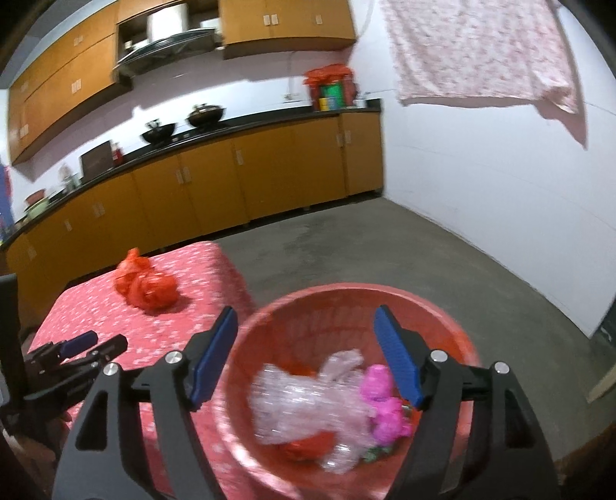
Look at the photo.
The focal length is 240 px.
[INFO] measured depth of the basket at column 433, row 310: 0.8 ft
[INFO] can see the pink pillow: NO
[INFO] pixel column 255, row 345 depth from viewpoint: 0.9 ft
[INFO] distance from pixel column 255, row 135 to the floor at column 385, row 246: 3.6 ft
